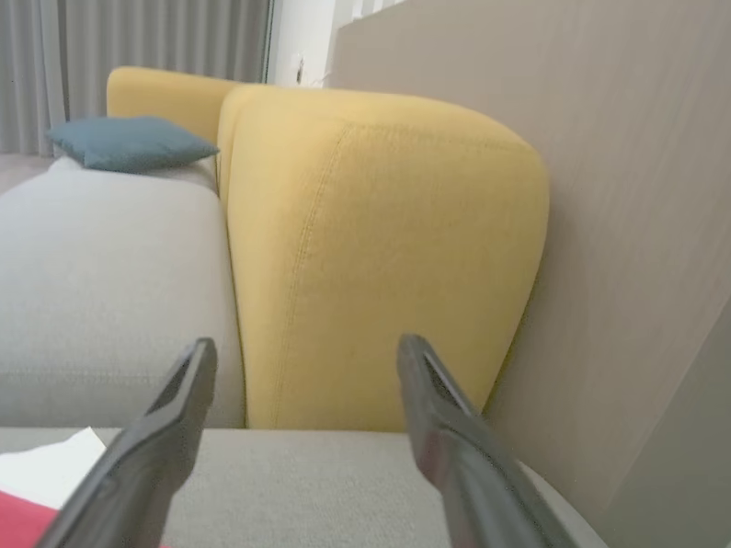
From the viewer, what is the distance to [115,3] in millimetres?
2958

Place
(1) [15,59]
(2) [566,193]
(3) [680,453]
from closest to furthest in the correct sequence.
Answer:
(3) [680,453]
(2) [566,193]
(1) [15,59]

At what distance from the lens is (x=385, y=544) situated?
322 millimetres

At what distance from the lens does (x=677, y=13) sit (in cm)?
46.4

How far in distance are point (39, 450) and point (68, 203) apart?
818mm

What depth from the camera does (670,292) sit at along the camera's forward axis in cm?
43.7

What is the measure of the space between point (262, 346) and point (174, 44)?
3358 mm

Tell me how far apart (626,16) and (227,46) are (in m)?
3.326

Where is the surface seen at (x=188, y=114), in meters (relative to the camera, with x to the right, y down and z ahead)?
(-0.997, -0.905, 2.523)

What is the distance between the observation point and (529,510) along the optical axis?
0.067 m

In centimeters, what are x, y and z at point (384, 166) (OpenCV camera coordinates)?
(1.7, -10.3, 45.5)

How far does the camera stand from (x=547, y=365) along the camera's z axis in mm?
554

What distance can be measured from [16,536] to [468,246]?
451 mm

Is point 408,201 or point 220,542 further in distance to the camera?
point 408,201

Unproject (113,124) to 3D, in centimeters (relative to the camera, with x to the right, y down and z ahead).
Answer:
(-89.5, -53.7, 154.5)

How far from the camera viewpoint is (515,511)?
0.219ft

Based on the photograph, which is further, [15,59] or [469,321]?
[15,59]

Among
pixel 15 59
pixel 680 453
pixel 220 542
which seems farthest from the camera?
pixel 15 59

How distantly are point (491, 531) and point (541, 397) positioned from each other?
21.22 inches

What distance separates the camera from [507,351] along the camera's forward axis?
58.9 centimetres

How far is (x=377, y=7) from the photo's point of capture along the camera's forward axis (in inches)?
63.10

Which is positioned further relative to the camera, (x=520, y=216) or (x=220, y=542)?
(x=520, y=216)

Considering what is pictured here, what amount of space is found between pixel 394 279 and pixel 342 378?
0.129m
